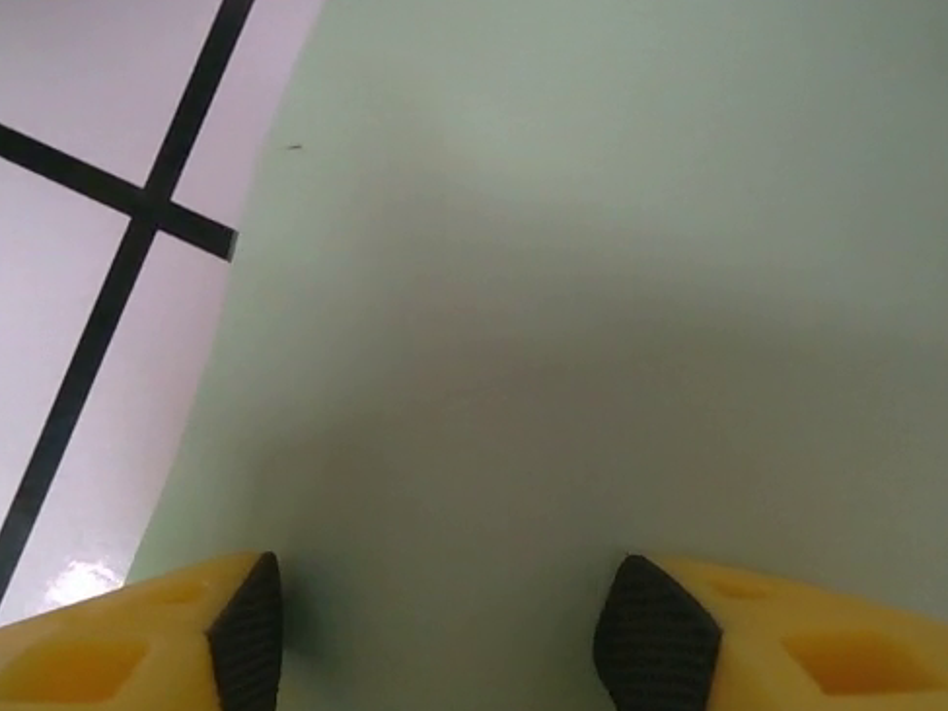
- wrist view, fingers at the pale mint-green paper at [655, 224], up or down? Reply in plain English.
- Go up to aim at the pale mint-green paper.
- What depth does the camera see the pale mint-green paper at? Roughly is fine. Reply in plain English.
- I'd say 0.08 m.
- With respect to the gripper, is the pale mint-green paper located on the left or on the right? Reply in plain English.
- It's right for the pale mint-green paper.
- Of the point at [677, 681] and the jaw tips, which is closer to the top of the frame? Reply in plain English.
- The jaw tips are nearer the top of the frame than the point at [677, 681].
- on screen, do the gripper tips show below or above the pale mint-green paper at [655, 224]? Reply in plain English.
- In the picture, the gripper tips are below the pale mint-green paper at [655, 224].
